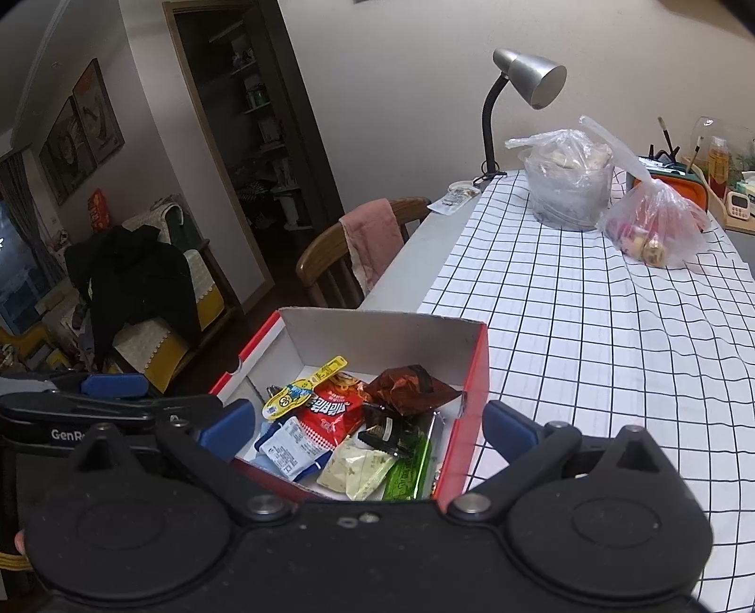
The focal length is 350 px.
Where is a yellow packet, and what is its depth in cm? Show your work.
Location: (297, 392)
Edge pixels: (262, 416), (346, 360)
Apparent size = √((346 − 262)² + (416 − 360)²) = 101 px
Physical size ≈ 12.2 cm
Depth = focal length × physical size ÷ apparent size = 350 × 12.2 ÷ 101 = 42.3 cm
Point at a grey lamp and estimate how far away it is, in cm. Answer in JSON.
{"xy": [538, 79], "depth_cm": 54.7}
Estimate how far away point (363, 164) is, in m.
1.180
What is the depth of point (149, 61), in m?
1.224
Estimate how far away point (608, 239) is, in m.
0.567
